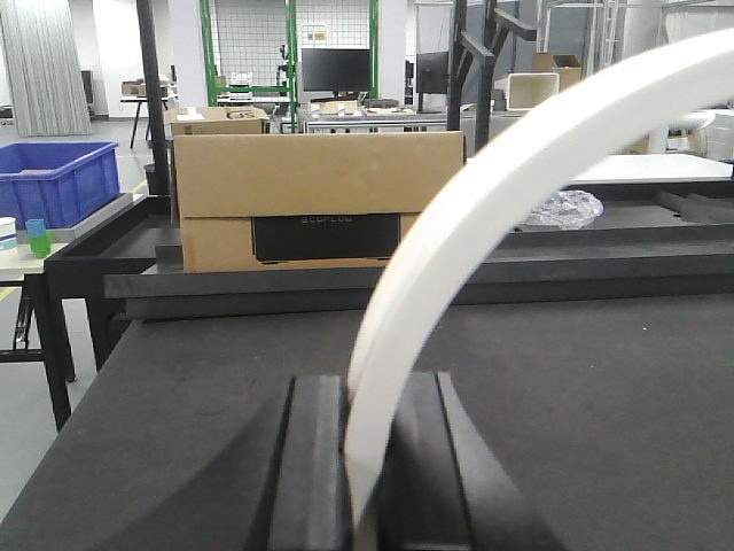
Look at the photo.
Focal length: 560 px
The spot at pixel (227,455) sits 82 millimetres from the camera.
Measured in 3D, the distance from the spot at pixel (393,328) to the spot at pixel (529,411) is 666 millimetres.
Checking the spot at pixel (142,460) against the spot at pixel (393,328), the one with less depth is the spot at pixel (393,328).
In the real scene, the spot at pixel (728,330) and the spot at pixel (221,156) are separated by 834 millimetres, point to point.
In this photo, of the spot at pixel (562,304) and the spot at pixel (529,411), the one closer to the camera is the spot at pixel (529,411).
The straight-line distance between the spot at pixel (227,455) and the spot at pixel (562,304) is 973 millimetres.
